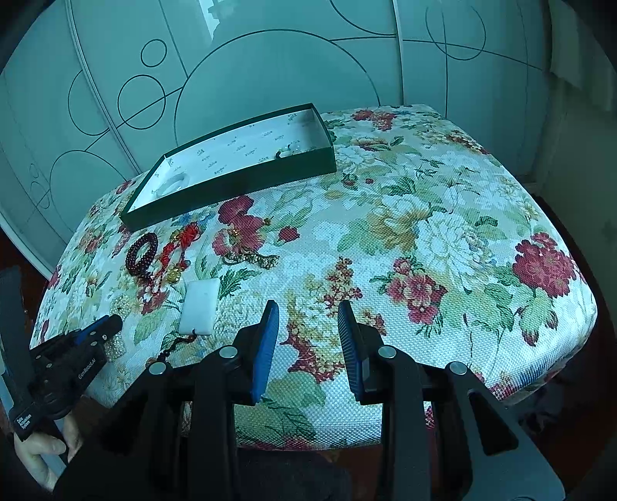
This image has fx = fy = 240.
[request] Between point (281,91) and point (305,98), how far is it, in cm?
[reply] 5.5 centimetres.
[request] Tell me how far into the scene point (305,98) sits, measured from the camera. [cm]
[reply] 44.6 centimetres.
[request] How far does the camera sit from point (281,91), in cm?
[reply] 42.9 centimetres.
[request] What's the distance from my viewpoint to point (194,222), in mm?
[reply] 275 millimetres.
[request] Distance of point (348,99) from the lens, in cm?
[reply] 45.2 centimetres.
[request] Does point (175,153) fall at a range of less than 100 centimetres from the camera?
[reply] Yes.
